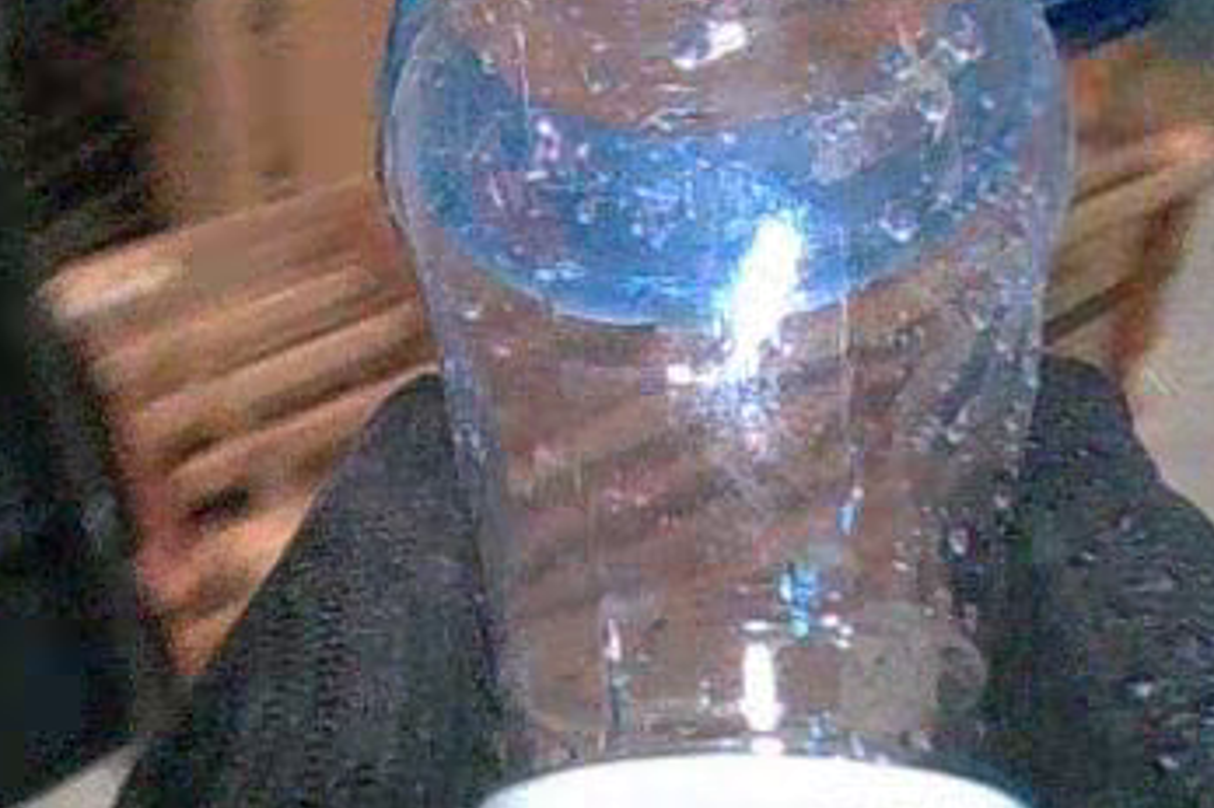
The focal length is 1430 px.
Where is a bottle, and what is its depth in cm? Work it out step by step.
Location: (729, 110)
Edges: (439, 332), (1037, 332)
Span in the image = 1037 − 439 = 598 px
Real span ≈ 3.3 cm
Depth = focal length × real span / span in the image = 1430 × 3.3 / 598 = 7.9 cm
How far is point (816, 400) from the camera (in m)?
0.071
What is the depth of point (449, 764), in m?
0.068
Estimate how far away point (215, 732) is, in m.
0.064
